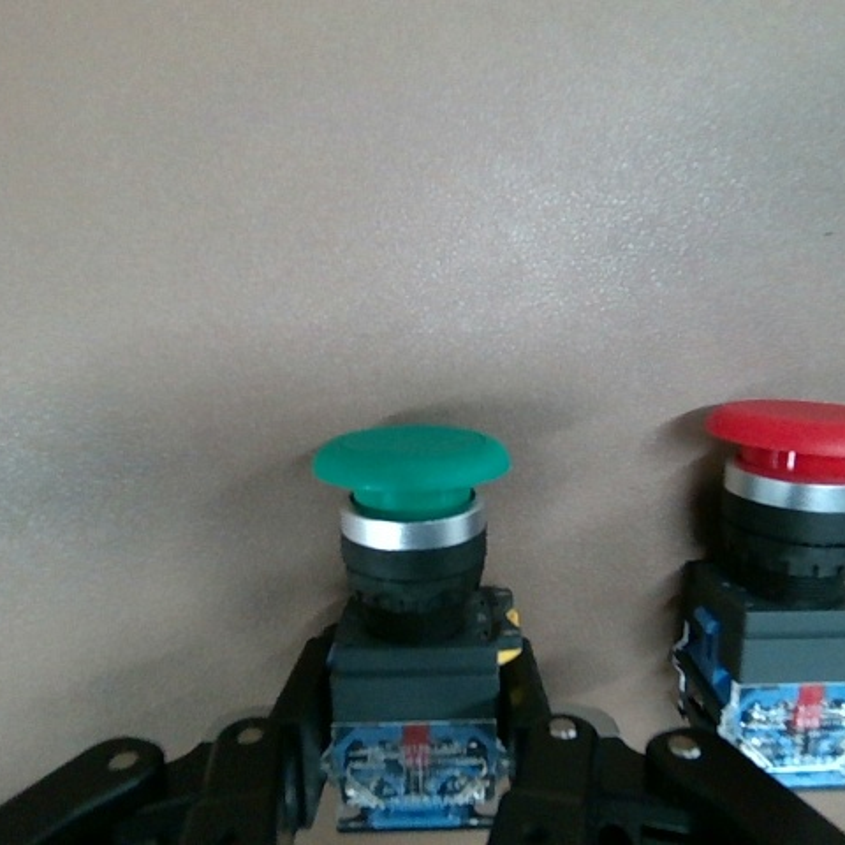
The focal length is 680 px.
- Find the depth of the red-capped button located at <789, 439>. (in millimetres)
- approximately 123 millimetres
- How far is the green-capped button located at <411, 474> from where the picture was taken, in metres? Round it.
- approximately 0.12 metres
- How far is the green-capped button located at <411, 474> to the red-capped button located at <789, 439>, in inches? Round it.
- approximately 3 inches
